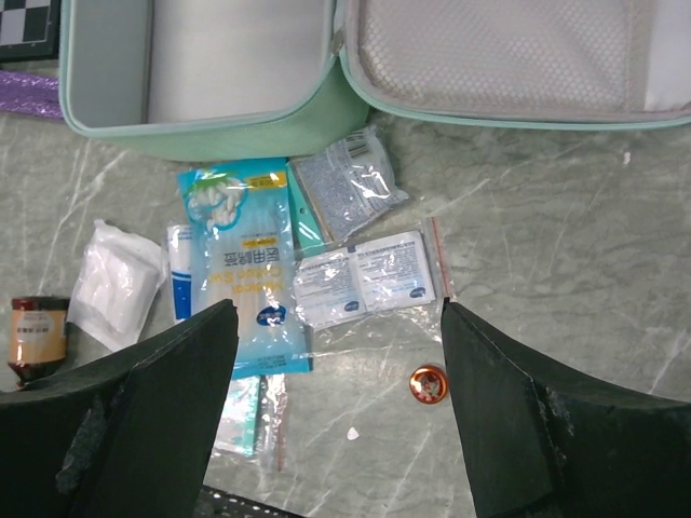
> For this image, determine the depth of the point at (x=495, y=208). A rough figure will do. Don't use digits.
twenty-nine centimetres
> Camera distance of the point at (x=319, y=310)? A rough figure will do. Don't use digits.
thirty-one centimetres
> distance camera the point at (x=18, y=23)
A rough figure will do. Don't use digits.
forty-four centimetres
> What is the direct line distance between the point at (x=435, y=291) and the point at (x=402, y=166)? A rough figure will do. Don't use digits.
nine centimetres
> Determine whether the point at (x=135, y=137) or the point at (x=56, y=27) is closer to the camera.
the point at (x=135, y=137)
